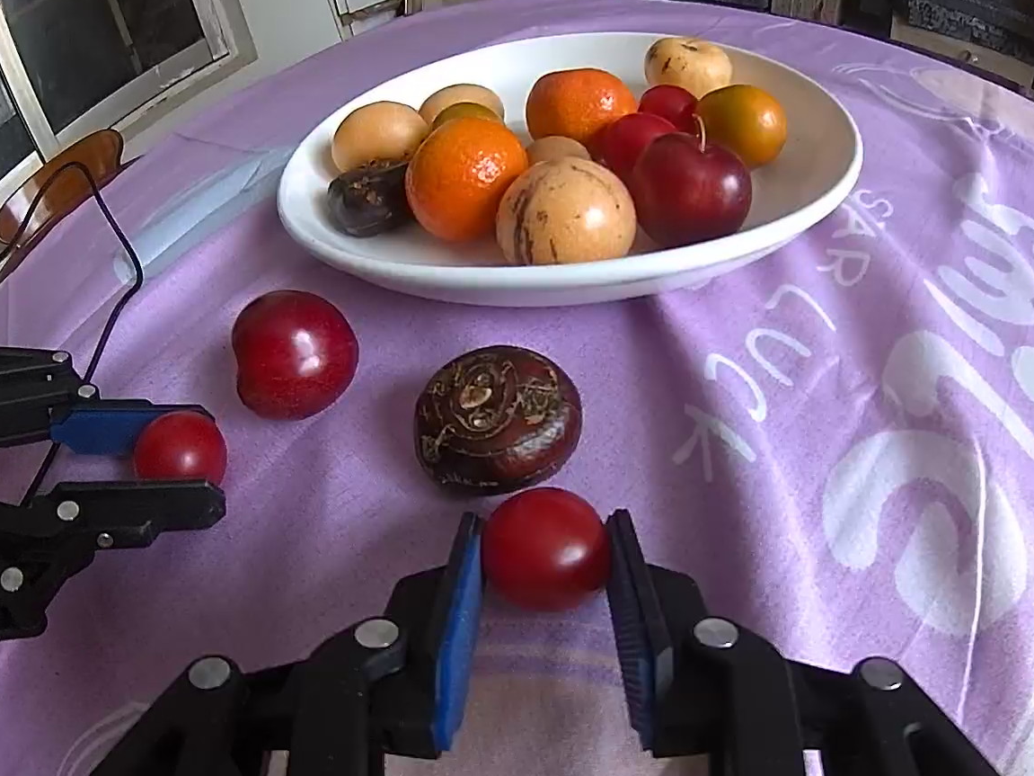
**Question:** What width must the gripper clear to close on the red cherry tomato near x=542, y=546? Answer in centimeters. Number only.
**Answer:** 2.7

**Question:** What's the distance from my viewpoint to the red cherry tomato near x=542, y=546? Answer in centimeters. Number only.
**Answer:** 10.8

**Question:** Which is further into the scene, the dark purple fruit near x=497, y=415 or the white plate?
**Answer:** white plate

